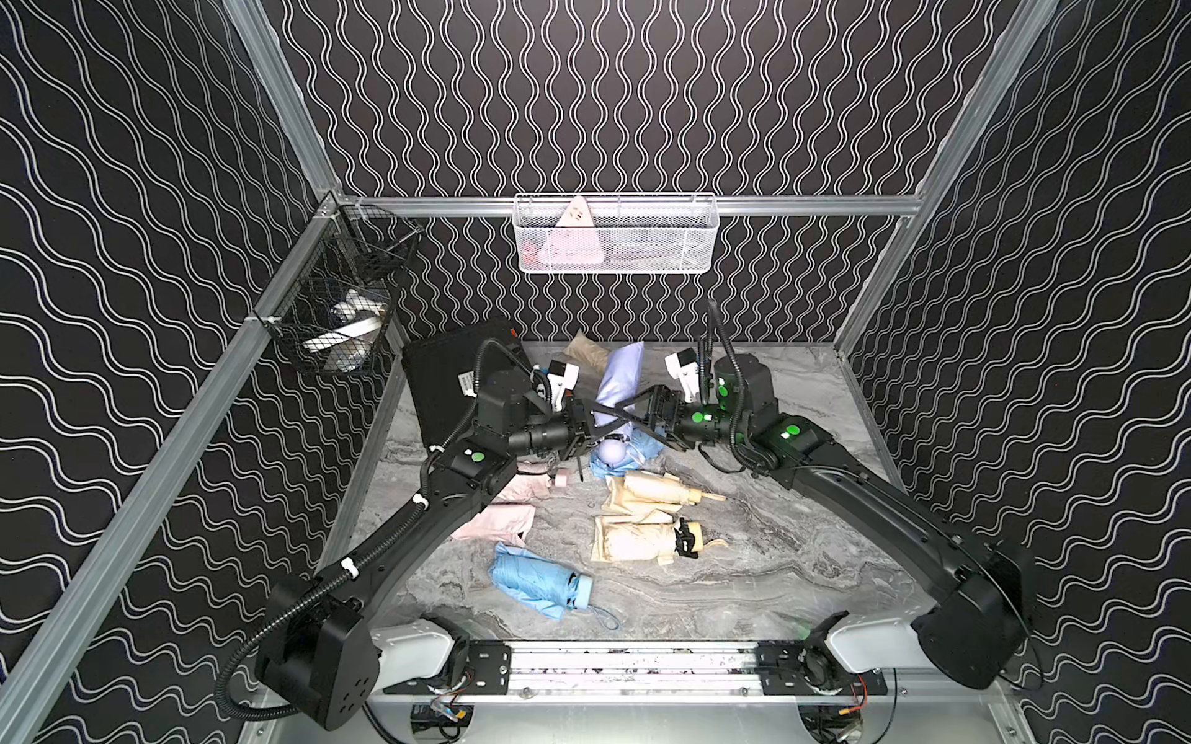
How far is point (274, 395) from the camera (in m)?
0.790
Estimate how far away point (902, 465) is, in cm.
104.2
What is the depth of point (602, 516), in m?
0.917
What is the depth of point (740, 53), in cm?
77.6
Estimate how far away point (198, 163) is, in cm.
63.3
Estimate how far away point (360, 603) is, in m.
0.419
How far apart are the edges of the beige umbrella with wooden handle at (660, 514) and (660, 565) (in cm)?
9.3
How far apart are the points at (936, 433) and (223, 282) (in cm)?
126.6
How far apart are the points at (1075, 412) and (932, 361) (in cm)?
30.5
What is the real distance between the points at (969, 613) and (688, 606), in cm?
48.6
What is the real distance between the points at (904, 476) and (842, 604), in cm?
36.6
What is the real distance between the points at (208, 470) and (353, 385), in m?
0.413
